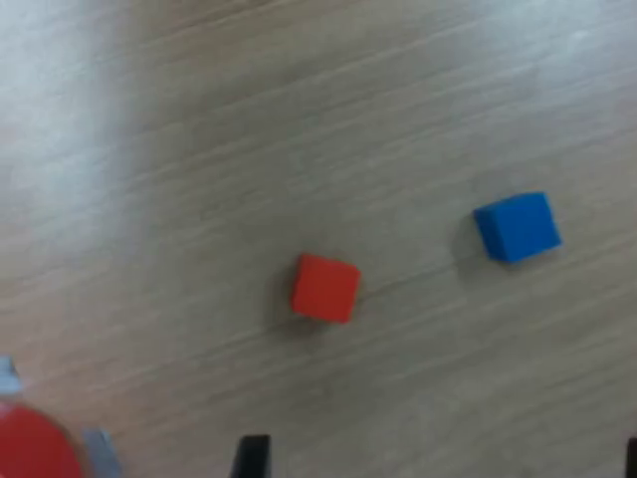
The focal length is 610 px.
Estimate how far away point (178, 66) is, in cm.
28.0
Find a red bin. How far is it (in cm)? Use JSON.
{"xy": [35, 450], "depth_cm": 23.9}
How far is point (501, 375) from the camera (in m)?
0.300
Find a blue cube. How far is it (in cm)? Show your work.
Pixel: (517, 227)
Opposite edges: (482, 240), (552, 215)
Apparent span = √((552 - 482)² + (240 - 215)²) = 74 px
Real span ≈ 3.4 cm
Distance from the camera = focal length · real span / apparent span = 610 · 3.4 / 74 = 28.0 cm
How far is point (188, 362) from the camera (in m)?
0.285
